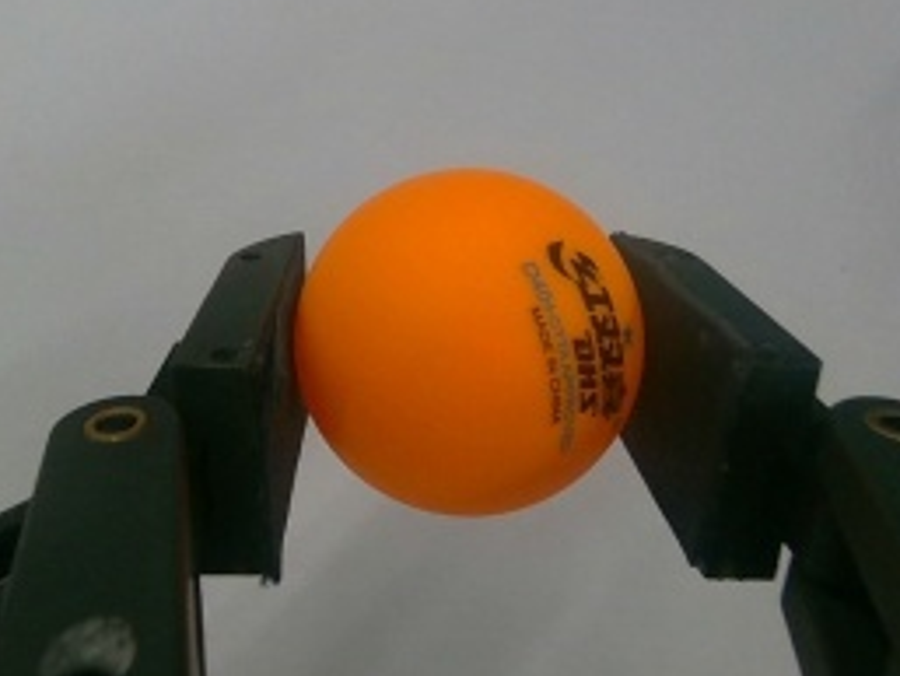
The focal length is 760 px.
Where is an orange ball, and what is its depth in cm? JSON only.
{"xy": [467, 313], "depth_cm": 8.1}
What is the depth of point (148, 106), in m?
0.210
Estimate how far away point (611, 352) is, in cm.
8.5
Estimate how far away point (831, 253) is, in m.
0.207
